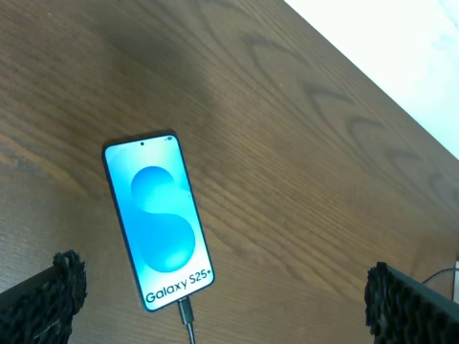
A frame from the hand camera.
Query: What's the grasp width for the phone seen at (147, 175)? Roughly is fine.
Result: 7cm
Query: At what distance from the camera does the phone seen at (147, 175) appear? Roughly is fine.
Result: 29cm
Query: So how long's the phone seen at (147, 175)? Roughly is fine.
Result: 16cm
